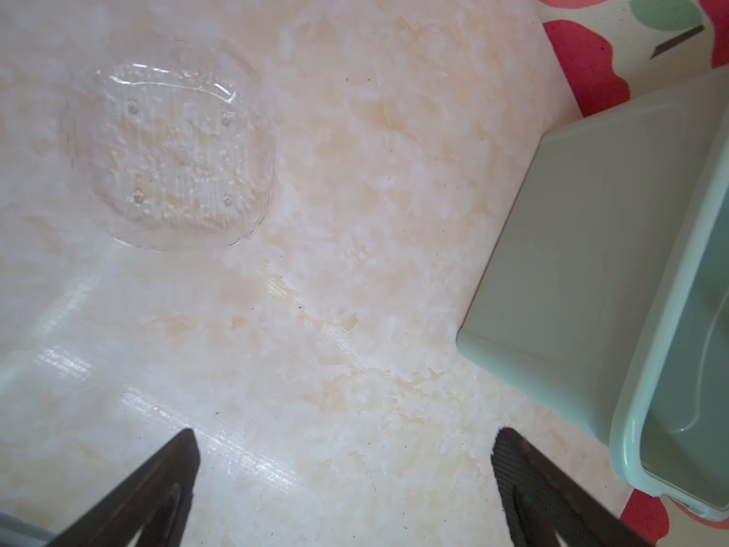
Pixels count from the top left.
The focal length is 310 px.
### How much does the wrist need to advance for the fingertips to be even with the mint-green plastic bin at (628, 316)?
129 mm ahead.

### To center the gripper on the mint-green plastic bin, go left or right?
Easy: right.

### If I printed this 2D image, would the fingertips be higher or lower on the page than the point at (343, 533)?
The fingertips are higher in the 2D image.

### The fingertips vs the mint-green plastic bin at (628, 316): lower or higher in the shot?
In the shot, the fingertips appear lower than the mint-green plastic bin at (628, 316).

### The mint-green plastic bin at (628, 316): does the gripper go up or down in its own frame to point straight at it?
Go down.

